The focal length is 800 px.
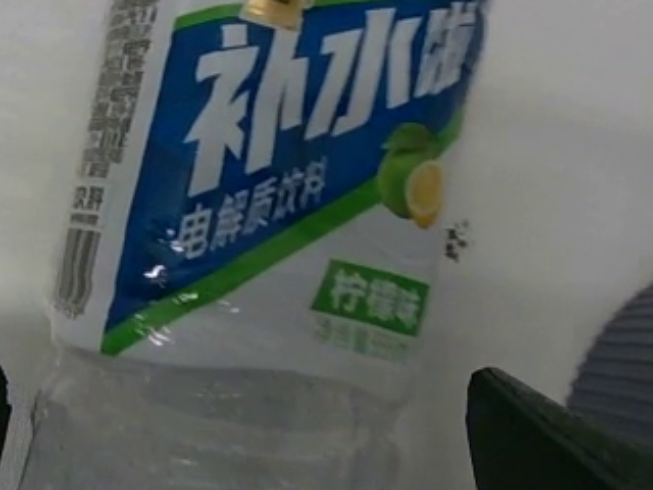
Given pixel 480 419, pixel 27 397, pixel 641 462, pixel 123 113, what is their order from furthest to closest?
pixel 27 397, pixel 480 419, pixel 123 113, pixel 641 462

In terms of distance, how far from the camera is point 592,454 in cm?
10.1

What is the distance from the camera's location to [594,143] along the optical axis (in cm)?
21.8

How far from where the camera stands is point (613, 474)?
0.09m

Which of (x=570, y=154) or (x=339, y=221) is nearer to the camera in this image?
(x=339, y=221)

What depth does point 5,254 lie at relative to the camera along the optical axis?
0.16 m

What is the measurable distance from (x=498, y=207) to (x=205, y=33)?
4.35 inches

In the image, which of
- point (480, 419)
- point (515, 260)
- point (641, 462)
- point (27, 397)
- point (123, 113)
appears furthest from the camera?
point (515, 260)

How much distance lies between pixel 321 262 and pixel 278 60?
30 mm

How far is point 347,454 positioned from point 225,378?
0.03m

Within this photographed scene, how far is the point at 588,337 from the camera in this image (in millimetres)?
215

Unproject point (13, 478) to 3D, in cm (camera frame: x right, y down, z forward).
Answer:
(-6.6, 4.9, 16.2)

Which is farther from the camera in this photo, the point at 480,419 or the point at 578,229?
the point at 578,229

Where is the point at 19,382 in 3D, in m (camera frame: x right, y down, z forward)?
(-0.065, 0.029, 0.164)

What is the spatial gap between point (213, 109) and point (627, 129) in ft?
0.47

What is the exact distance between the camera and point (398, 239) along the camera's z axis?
0.416ft

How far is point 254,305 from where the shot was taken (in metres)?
0.12

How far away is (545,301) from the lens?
211 mm

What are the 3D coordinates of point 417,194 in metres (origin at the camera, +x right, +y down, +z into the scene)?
(0.014, -0.008, 0.128)

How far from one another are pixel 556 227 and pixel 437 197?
0.09 m

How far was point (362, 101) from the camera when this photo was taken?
12.3cm

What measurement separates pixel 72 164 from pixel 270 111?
0.07m

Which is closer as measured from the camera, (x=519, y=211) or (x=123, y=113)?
(x=123, y=113)
